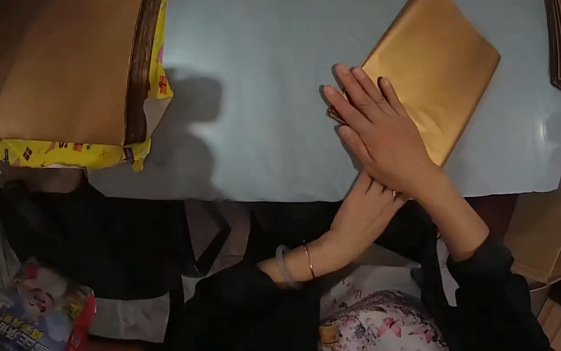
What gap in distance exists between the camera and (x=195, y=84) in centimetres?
28.0

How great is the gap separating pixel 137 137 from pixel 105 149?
4.9cm

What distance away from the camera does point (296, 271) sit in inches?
12.88

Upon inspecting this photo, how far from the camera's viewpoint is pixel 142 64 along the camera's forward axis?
0.854ft

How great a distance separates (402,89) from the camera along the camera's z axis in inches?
11.66

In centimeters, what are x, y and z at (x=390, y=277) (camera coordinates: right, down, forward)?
(16.0, 15.5, 36.2)

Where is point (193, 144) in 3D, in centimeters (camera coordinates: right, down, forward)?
(-9.9, -3.4, 29.5)

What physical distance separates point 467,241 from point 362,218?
5.65 inches

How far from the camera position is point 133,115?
0.898 feet

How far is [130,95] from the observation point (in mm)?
264

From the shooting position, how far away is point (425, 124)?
309mm

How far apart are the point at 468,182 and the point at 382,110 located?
20.2 cm

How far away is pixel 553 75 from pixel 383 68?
42.7cm

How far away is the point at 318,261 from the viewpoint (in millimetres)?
327

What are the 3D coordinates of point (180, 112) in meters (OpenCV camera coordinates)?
(-0.114, -0.069, 0.285)

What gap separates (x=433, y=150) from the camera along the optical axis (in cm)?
31.1
